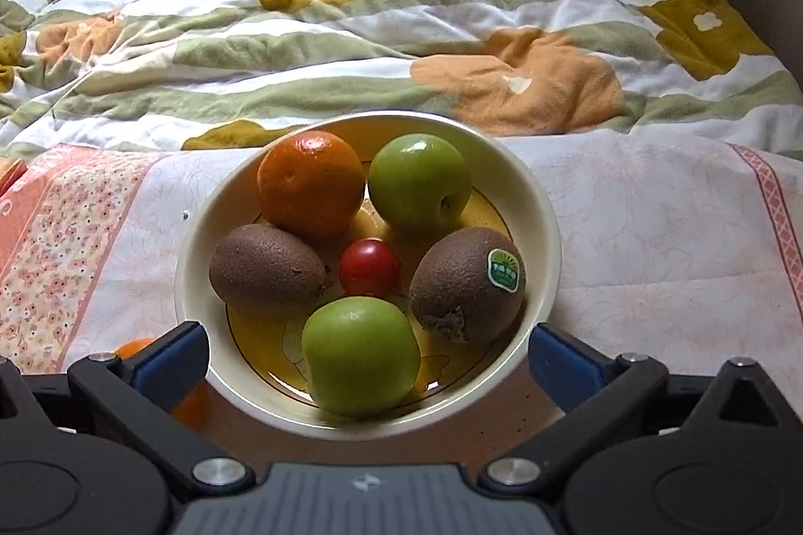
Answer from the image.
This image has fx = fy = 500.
A grasp on the large green apple near (358, 345) requires a jaw opening of about 4.7 cm.
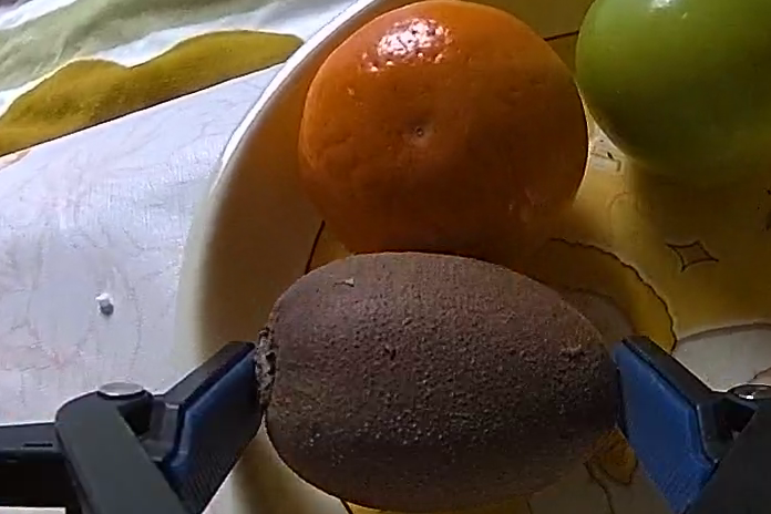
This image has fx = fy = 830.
A grasp on the brown kiwi near (418, 381) requires a jaw opening of about 5.9 cm.
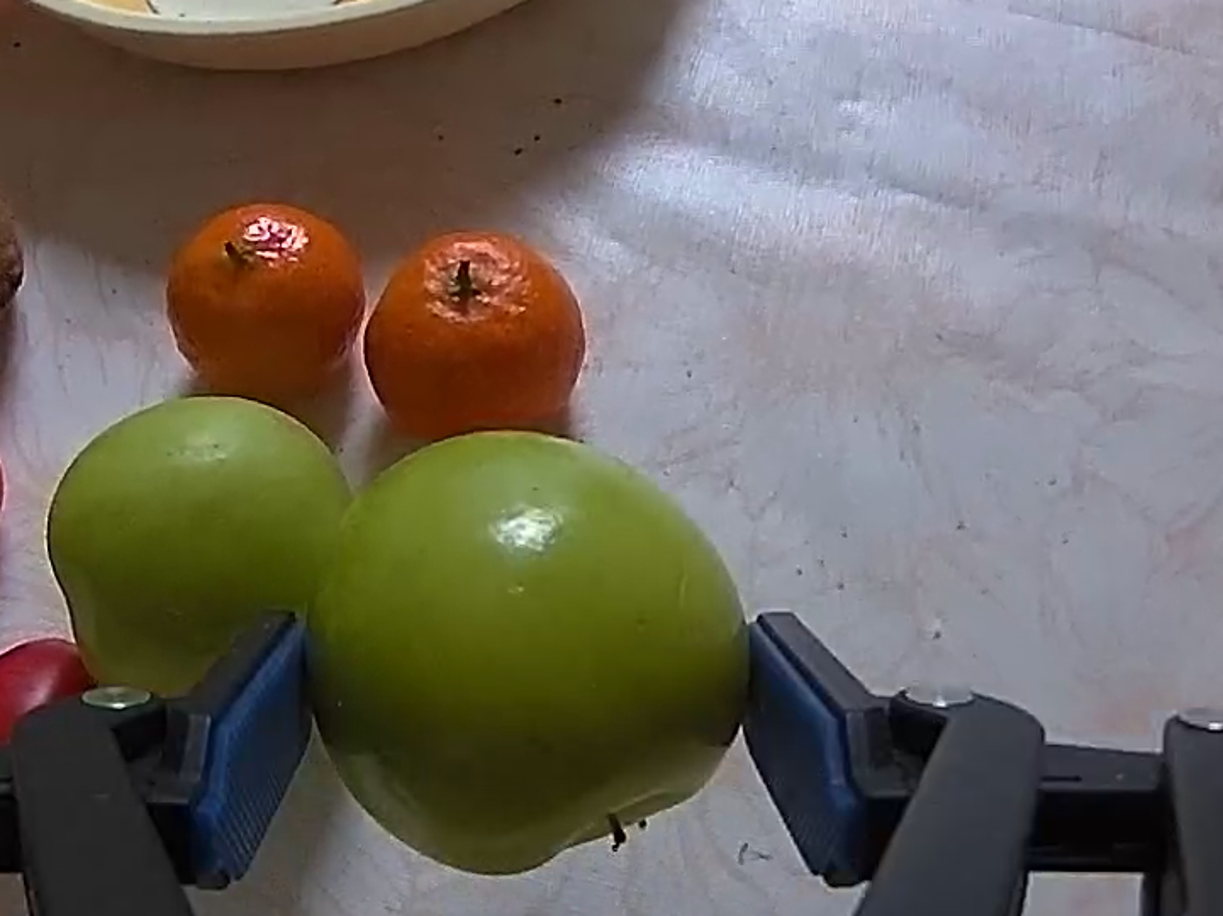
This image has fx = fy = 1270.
A grasp on the green apple near (521, 631) requires a jaw opening of about 4.6 cm.
